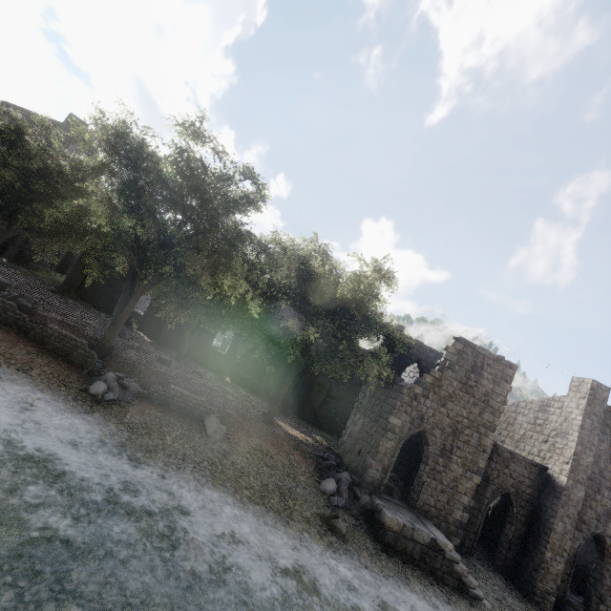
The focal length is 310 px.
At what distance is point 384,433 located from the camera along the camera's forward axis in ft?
54.0

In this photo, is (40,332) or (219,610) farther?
(40,332)

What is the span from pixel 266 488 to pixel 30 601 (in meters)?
8.04

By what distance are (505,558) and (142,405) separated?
21.4 m

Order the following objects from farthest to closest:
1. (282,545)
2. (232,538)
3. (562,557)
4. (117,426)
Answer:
(562,557) → (117,426) → (282,545) → (232,538)

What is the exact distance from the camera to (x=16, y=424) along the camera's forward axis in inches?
358

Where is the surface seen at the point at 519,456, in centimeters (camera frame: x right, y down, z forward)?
(1291, 912, 1841)

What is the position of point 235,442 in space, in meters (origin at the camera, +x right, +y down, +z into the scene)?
(-3.28, 6.41, 14.30)

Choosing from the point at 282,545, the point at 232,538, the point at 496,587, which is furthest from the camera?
the point at 496,587

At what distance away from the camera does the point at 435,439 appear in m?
16.8

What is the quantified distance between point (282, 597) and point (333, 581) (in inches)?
96.8

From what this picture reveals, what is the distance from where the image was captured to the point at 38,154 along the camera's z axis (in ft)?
49.0

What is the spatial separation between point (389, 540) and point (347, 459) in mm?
5779

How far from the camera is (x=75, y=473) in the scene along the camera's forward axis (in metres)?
8.61

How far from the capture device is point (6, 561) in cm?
598

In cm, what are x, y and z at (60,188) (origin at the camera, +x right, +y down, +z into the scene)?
(-1260, -602, 1572)

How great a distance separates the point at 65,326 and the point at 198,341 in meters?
13.5

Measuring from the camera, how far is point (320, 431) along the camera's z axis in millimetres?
27359

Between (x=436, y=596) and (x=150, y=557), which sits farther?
(x=436, y=596)

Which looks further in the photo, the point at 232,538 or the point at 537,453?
the point at 537,453

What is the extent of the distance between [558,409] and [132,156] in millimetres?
28332

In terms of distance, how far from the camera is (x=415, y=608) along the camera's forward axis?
11.0 meters

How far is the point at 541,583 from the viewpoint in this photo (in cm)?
1631
